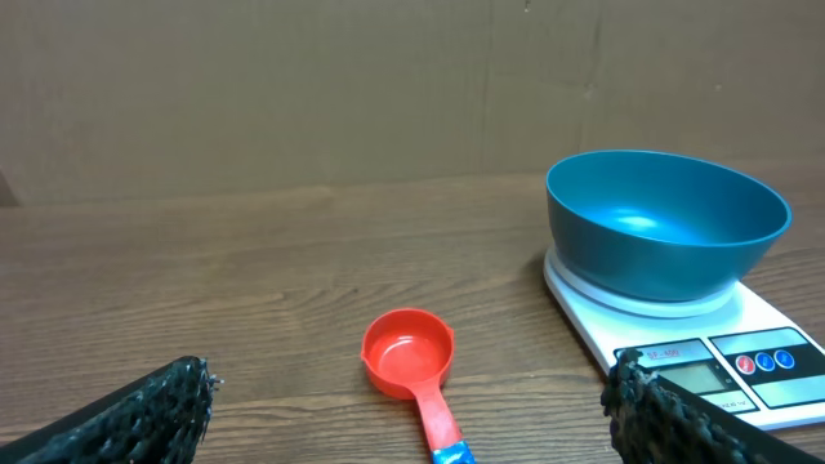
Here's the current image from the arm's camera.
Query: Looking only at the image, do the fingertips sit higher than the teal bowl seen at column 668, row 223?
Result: No.
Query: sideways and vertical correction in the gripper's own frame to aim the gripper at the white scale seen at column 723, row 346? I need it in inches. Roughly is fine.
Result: It's 9 inches right and 5 inches down.
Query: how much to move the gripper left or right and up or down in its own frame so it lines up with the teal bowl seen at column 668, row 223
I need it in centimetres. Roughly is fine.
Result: It's 24 centimetres right and 9 centimetres down in the gripper's frame.
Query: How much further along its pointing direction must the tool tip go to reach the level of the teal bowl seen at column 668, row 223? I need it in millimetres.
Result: About 282 millimetres, forward only.
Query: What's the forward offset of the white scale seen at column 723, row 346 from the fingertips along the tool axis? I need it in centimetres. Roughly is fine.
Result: It's 16 centimetres.
